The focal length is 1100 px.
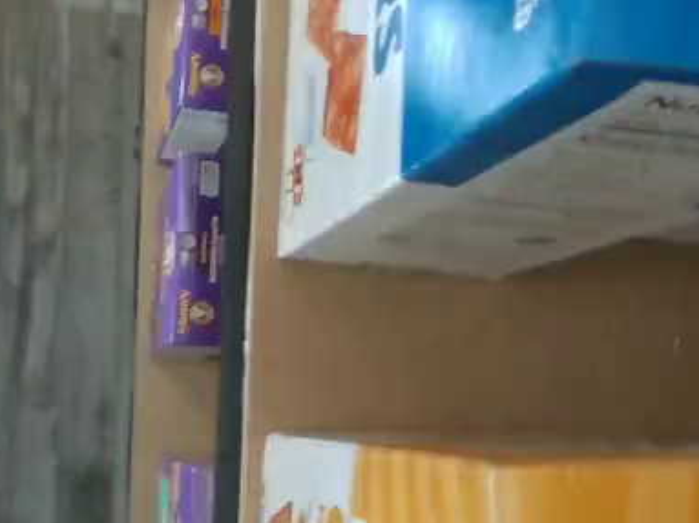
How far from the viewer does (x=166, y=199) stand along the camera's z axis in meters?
0.871

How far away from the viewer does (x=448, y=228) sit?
26.1cm

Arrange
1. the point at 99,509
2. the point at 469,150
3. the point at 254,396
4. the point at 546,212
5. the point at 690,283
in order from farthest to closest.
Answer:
the point at 99,509 → the point at 690,283 → the point at 254,396 → the point at 546,212 → the point at 469,150

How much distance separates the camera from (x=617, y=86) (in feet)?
0.479

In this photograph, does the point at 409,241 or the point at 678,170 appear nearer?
the point at 678,170

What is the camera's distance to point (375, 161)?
0.761ft

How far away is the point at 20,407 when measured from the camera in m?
1.003

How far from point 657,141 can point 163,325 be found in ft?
2.221

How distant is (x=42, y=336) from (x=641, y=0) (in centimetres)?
93.8

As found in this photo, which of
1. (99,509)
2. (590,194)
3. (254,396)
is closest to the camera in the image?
(590,194)

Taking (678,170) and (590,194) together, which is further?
(590,194)

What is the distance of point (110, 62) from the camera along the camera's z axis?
1.062 m

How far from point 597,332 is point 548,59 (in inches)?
8.90

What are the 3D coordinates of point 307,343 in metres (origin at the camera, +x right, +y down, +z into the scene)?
(-0.013, 0.025, 0.338)

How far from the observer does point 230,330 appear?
380 mm

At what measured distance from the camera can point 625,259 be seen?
1.199ft

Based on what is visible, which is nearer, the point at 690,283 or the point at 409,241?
the point at 409,241

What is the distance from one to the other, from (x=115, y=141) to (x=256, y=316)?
75.4 centimetres

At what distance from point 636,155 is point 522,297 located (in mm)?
177

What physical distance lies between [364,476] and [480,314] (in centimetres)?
15.5

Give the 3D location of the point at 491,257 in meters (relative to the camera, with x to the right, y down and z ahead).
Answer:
(0.040, -0.001, 0.306)

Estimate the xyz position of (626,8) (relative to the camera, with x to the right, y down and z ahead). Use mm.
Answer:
(34, -31, 137)

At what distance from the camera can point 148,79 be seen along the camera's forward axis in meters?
0.994
